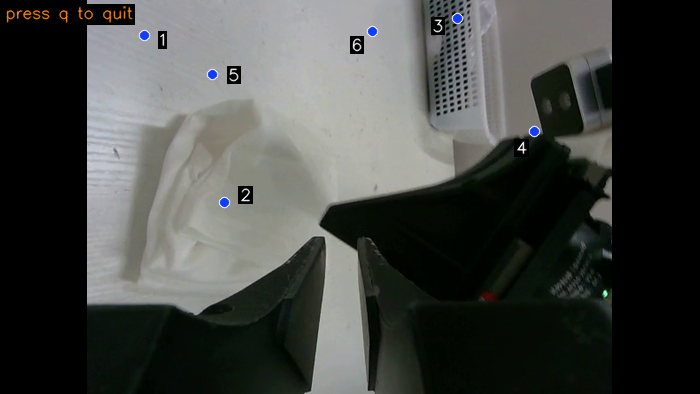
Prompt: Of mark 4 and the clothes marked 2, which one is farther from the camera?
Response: mark 4

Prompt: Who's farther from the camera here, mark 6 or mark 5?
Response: mark 6

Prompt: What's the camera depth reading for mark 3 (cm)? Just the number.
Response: 59.3

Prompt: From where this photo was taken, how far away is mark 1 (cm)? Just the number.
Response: 20.9

